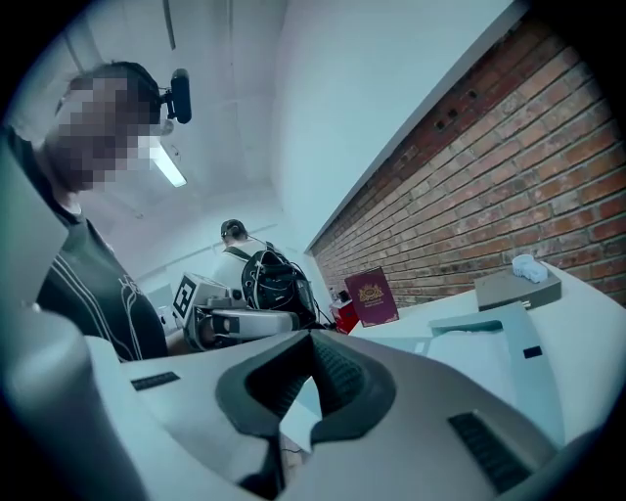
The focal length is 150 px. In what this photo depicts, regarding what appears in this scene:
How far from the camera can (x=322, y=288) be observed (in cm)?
244.2

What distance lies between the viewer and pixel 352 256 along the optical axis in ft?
4.56

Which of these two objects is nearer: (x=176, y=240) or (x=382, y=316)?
(x=382, y=316)

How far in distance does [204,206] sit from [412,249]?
3.09 metres

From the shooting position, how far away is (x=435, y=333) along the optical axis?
29.4 centimetres

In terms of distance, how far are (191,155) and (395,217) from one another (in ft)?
8.48

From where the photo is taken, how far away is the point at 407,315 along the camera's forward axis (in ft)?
1.58

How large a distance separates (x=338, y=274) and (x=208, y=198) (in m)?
2.67

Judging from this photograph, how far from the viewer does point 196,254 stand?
6.849 ft

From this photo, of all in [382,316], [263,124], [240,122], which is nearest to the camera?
[382,316]

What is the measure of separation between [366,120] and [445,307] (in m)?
0.86

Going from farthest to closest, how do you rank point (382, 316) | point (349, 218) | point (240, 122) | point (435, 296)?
point (240, 122) > point (349, 218) > point (435, 296) > point (382, 316)

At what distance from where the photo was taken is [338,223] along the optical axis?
1.42 metres

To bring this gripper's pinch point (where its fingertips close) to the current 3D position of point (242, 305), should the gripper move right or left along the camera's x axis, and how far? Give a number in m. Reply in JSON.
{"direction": "left", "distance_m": 0.105}

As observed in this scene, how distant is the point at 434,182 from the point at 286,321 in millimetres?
776

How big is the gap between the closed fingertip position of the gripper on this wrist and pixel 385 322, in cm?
54.2

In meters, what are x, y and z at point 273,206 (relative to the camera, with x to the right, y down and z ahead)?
(-0.743, -0.823, 2.634)

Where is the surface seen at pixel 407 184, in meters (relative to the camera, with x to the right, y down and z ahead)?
(0.482, -0.343, 0.646)

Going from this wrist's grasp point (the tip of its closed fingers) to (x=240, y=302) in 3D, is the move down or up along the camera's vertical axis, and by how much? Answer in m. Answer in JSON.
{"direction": "down", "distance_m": 0.028}

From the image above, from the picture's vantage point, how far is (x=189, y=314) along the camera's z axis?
5.82 inches

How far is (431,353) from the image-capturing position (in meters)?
0.26

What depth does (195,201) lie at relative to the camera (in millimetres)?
2258

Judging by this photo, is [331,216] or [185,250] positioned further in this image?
[185,250]

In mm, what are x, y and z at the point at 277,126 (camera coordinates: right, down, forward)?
(-446, -1543, 1484)

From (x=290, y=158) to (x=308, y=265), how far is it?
5.402ft

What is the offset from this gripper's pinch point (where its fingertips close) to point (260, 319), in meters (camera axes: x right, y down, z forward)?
(-0.050, 0.021, 0.039)
